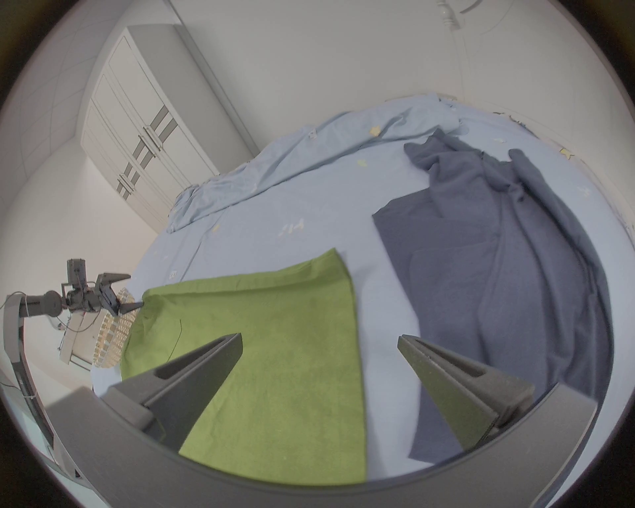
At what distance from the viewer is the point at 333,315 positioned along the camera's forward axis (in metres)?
0.171

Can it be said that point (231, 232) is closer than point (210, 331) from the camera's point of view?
No

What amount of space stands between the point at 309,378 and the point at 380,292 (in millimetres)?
110

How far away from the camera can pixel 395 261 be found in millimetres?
181

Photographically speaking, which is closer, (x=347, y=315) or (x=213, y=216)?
(x=347, y=315)

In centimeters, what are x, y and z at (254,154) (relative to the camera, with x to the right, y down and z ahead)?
(-57.9, -92.7, 140.3)

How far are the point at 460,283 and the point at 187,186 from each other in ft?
5.605

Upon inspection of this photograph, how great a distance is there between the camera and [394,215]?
22.1 cm

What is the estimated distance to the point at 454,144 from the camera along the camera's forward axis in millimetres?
251

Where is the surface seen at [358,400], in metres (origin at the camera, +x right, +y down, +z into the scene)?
(0.033, 0.119, 0.112)

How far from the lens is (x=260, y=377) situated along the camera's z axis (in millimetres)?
151

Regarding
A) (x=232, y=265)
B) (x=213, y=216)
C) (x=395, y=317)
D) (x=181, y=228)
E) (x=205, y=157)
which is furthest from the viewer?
(x=205, y=157)

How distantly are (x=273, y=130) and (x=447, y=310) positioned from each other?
5.390 feet

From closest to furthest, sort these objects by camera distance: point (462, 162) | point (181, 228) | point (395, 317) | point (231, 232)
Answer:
point (395, 317), point (462, 162), point (231, 232), point (181, 228)

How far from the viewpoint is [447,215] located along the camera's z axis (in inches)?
6.97

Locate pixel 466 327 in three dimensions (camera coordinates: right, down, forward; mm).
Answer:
(126, 62, 108)

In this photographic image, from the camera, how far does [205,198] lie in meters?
0.642

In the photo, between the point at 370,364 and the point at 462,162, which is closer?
the point at 370,364

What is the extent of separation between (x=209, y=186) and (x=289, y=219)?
2.030ft

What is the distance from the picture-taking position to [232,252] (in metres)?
0.334

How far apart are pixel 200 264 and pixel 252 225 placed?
161 millimetres

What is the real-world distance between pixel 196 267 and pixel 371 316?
40.8 centimetres

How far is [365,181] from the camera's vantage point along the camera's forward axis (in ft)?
1.012
